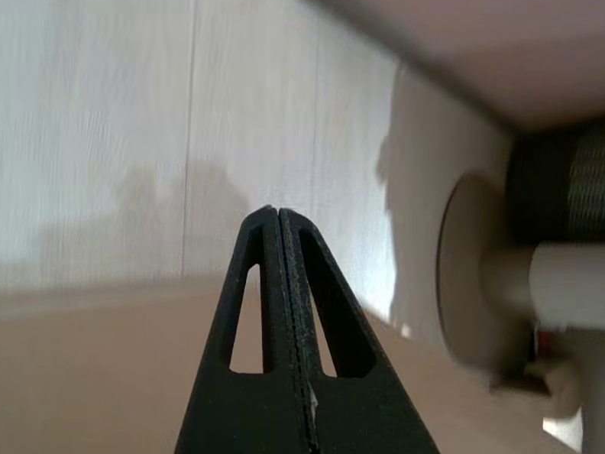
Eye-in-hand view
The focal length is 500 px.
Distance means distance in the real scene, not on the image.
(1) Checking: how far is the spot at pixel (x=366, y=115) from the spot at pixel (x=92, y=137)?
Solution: My estimate is 383 mm.
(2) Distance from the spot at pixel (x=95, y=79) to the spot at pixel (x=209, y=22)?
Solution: Just about 141 mm.
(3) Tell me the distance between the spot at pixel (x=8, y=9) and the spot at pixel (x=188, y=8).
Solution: Best guess: 163 mm.
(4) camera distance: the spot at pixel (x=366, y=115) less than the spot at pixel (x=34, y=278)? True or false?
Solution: False
